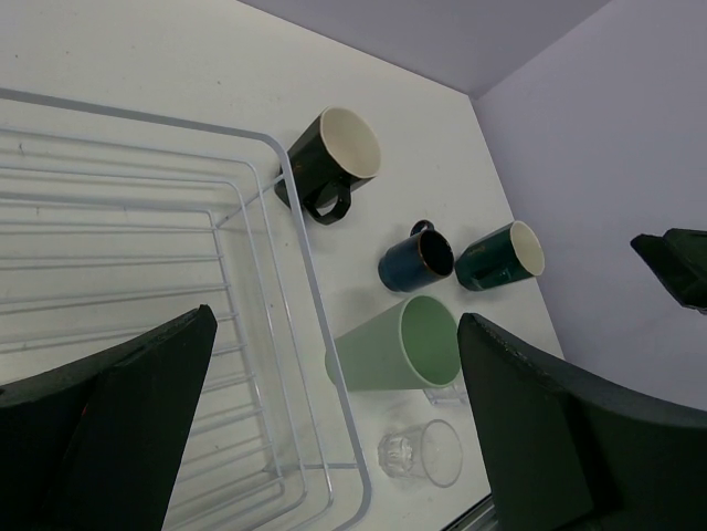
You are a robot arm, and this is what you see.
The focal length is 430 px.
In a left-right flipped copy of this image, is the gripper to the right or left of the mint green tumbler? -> right
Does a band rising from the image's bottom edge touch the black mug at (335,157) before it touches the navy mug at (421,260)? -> no
